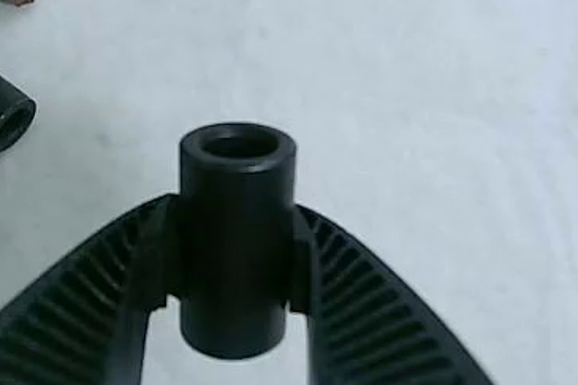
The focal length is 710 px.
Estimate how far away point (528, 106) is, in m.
0.214
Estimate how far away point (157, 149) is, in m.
0.207
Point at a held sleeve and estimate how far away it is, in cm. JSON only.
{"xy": [238, 175], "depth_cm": 11.9}
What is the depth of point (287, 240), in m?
0.127
